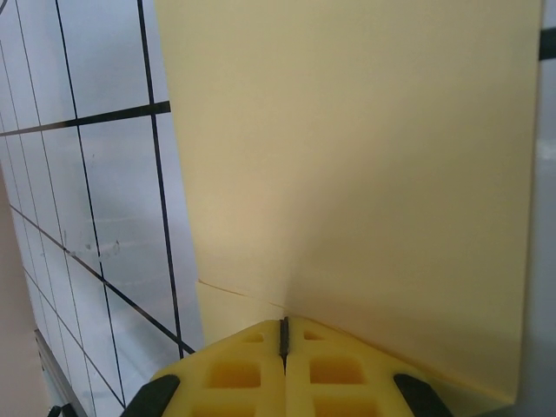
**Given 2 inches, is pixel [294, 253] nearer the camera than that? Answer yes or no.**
No.

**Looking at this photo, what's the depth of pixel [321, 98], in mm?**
72 millimeters.

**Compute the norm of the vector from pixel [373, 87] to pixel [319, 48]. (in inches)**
0.6 inches.

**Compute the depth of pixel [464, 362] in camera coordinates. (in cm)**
6.2 centimeters.

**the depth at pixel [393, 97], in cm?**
6.1 centimeters.

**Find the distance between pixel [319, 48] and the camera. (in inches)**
2.8 inches.

